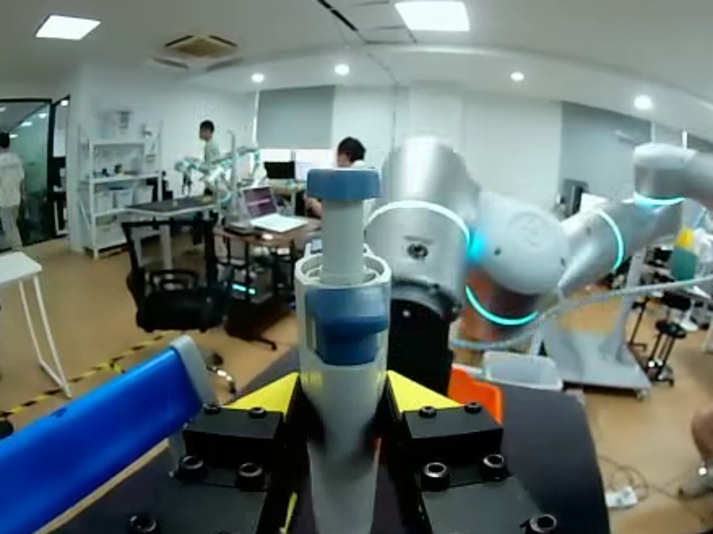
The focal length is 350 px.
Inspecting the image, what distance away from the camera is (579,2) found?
1.582m

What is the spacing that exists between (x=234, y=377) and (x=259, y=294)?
937 millimetres

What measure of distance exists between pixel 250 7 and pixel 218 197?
181.0cm

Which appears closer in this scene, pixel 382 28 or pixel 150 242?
pixel 382 28

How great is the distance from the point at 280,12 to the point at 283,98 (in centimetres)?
328.1

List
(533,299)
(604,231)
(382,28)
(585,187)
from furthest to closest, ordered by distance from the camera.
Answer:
(585,187) → (382,28) → (604,231) → (533,299)

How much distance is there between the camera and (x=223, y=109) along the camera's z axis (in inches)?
208.28

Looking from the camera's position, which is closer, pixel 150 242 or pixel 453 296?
pixel 453 296

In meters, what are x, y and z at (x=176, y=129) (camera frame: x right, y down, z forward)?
(-2.773, -2.109, 4.493)

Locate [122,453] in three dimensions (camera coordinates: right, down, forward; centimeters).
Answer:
(-18.3, 15.4, 19.9)

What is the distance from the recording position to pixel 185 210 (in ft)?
9.064

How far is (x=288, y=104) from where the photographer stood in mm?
5663

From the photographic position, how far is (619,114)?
3.775 m

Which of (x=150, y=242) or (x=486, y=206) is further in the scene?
(x=150, y=242)

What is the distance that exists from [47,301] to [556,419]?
358.6 centimetres

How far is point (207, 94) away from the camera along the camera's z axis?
4.883 meters

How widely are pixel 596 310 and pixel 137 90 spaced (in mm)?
6462

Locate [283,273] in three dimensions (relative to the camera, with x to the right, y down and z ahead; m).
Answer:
(-0.618, 0.059, 2.890)

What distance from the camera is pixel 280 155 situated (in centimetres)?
596.1

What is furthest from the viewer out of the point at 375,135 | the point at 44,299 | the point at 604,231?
the point at 375,135

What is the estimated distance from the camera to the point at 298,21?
109.53 inches

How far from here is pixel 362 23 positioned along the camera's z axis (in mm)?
2796

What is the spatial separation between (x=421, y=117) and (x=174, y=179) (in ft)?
12.927
